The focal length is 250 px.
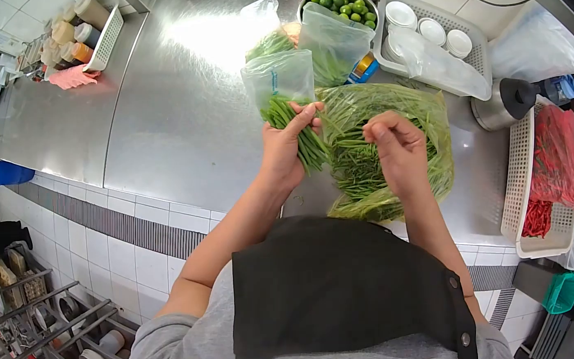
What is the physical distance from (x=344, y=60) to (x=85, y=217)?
2.345 meters

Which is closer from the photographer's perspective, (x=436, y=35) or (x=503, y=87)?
(x=503, y=87)

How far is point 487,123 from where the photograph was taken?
0.494 m

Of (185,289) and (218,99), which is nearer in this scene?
(185,289)

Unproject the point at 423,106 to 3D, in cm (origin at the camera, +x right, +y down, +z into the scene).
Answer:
(28.3, -15.9, 46.0)

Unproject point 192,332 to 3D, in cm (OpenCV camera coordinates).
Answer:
(-9.3, 14.1, 19.4)

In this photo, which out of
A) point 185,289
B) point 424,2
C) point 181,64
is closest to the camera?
point 185,289

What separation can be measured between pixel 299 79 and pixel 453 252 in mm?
404

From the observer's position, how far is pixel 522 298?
1335 mm

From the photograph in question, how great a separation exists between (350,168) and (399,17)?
1.279 ft

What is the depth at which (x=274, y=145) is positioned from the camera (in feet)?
1.166

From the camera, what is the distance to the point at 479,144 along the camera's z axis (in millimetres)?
568

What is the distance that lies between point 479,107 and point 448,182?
26.6 cm

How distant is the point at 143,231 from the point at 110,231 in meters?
0.416

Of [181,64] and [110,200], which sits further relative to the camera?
[110,200]

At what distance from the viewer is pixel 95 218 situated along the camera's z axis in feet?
5.488

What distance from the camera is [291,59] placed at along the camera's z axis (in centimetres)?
41.0

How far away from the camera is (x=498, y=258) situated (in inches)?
53.34

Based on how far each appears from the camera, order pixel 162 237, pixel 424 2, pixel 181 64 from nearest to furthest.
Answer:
pixel 424 2 < pixel 181 64 < pixel 162 237

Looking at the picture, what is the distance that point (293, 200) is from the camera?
1.853 ft

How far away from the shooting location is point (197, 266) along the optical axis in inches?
14.37

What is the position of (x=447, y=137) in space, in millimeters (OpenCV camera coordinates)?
(343, -95, 460)

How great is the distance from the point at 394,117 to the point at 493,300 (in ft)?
7.122
